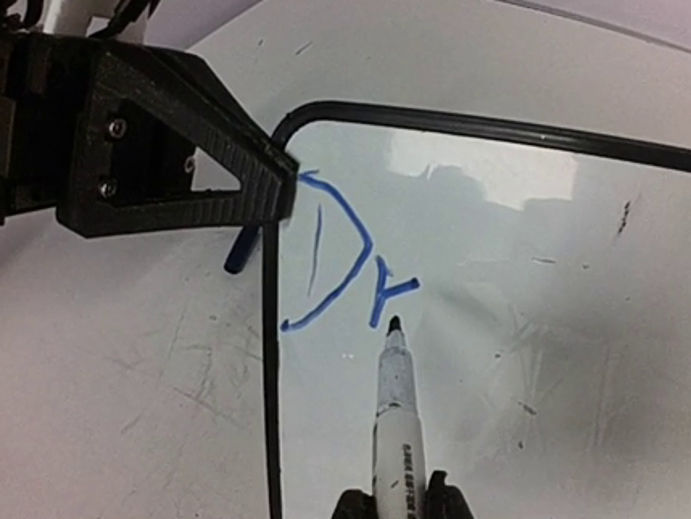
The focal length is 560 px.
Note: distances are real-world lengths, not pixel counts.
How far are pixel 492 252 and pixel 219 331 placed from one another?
0.823ft

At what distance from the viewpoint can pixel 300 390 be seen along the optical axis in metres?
0.20

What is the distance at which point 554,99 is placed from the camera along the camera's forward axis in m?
0.44

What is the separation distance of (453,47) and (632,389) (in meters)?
0.46

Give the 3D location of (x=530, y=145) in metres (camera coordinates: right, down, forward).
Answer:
(0.048, -0.029, 0.136)

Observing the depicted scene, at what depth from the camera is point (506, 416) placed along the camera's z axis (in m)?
0.16

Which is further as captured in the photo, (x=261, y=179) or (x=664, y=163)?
(x=261, y=179)

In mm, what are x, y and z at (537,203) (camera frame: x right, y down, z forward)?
(50, -14, 139)

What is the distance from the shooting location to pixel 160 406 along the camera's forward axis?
1.093 ft

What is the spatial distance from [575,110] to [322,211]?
1.135 feet

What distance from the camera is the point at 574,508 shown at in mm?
160

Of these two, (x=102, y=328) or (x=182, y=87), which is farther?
(x=102, y=328)

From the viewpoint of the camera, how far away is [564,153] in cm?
13.2

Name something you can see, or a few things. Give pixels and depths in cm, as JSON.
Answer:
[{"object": "small dark-blue cap", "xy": [235, 252], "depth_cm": 39.4}, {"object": "white marker", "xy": [395, 442], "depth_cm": 10.1}]

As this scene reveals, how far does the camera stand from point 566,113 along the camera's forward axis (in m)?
0.43

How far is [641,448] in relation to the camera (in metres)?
0.14

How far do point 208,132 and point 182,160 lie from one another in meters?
0.04

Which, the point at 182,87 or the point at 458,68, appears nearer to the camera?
the point at 182,87
